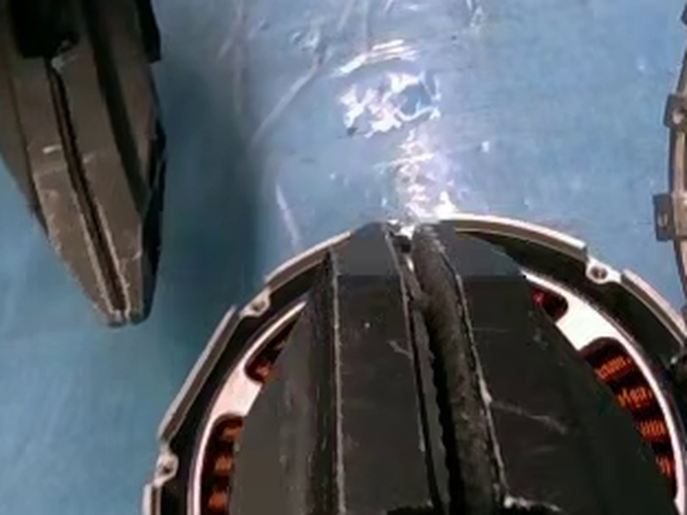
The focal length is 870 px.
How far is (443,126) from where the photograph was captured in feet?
0.75

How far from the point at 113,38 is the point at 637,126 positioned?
0.13m

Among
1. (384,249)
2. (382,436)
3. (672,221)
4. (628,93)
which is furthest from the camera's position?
(628,93)

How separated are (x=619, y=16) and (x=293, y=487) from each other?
207 millimetres

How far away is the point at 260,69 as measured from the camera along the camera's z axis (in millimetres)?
257

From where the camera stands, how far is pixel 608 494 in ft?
0.21

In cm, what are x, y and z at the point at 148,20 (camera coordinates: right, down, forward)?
(-4.5, -5.4, 19.3)

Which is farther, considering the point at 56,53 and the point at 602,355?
the point at 56,53

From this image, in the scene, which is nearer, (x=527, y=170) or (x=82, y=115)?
(x=82, y=115)

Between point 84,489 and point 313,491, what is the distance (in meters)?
0.14

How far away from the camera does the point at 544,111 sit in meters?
0.22

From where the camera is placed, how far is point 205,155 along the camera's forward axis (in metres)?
0.24

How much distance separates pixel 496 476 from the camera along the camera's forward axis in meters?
0.07

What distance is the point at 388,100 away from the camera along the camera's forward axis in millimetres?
238

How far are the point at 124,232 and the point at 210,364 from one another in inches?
1.23

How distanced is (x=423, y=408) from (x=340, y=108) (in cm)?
17.9

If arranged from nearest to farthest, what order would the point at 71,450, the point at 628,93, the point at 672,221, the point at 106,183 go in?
the point at 672,221, the point at 106,183, the point at 71,450, the point at 628,93

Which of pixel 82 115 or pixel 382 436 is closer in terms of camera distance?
pixel 382 436

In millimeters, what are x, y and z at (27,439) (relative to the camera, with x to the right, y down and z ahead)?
(-72, 41, 200)

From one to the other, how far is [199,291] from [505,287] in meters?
0.14

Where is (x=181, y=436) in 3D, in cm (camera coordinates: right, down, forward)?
(-2.6, 2.9, 14.2)

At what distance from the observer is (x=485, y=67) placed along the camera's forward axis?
0.780 ft

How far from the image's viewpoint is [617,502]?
0.06m
